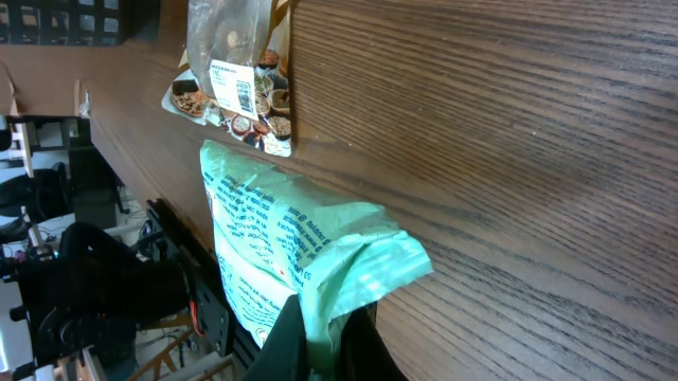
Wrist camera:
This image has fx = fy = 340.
1. Next: depth of the point at 154,311 minus depth of the point at 511,352. Answer in mm. A rough figure will do.
~190 mm.
2. Next: depth of the point at 78,158 minus depth of the point at 302,202. Answer in mm. A rough figure will do.
~3426 mm.
3. Next: depth of the point at 355,147 minus depth of the point at 242,202. Answer in mm. A rough figure will do.
~115 mm.
4. 600 mm — is the point at 236,134 closer than that to the camera? True or false?
True.
5. How far is the point at 242,202 away from the point at 355,147 in mm? A rough figure will do.
~127 mm.
